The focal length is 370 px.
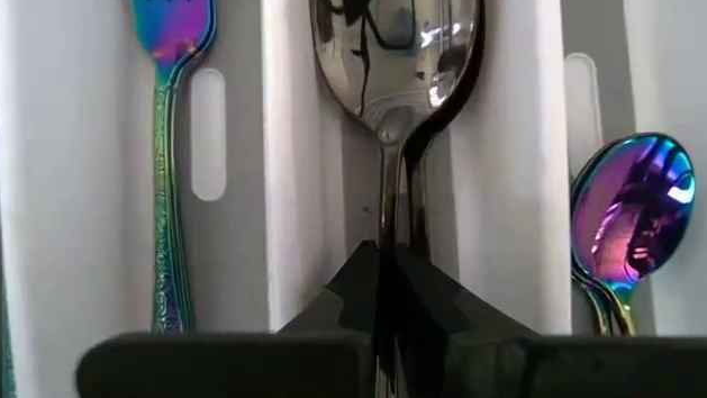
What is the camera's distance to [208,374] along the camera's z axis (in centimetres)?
3.5

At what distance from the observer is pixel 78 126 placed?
95 millimetres

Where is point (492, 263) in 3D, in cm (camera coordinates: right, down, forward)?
(3.7, 1.7, 9.8)

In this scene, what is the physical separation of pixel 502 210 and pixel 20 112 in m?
0.118

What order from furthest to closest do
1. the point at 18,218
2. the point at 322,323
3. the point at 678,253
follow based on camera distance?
the point at 678,253 > the point at 18,218 > the point at 322,323

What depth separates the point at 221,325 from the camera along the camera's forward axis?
0.355ft

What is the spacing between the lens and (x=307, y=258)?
0.322 ft

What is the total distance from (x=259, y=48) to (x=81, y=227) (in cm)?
7.2

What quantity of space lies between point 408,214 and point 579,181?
46 mm

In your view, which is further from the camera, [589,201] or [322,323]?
[589,201]

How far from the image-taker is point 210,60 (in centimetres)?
11.4

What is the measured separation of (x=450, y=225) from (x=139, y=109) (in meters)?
0.100

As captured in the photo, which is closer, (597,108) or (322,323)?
(322,323)

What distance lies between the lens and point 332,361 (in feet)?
0.115

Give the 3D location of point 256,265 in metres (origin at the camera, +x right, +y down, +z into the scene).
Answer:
(-0.029, 0.020, 0.110)

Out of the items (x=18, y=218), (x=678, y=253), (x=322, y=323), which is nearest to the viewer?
(x=322, y=323)

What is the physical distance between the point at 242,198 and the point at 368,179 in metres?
0.039

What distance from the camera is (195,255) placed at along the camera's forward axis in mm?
111

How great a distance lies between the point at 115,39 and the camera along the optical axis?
0.106 metres

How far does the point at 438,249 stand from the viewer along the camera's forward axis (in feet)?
0.349

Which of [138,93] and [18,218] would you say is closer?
[18,218]

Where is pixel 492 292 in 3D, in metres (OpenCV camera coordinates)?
(0.037, 0.025, 0.097)
